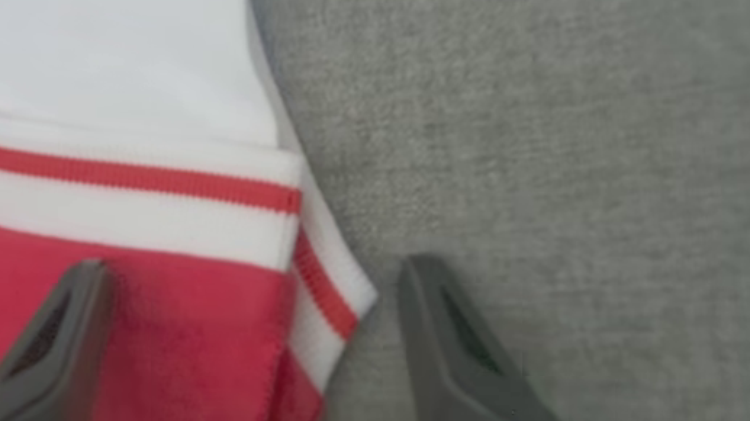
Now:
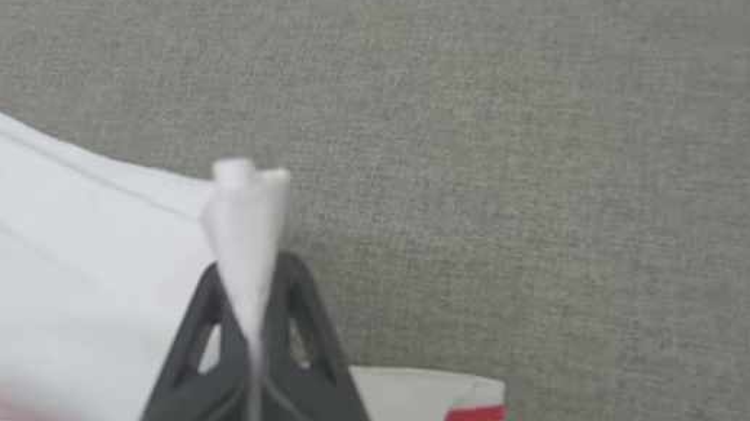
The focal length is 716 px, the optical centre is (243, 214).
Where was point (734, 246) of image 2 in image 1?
out of view
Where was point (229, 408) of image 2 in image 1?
on the gripper
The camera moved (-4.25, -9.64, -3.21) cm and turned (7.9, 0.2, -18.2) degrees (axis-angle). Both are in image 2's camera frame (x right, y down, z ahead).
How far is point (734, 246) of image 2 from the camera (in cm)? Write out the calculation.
Same point in image 1: out of view, so can't triangulate
Estimated depth ~ 15.4 cm
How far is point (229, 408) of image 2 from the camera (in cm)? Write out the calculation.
Same point in image 1: it moves with the camera, so can't triangulate
Estimated depth ~ 7.7 cm
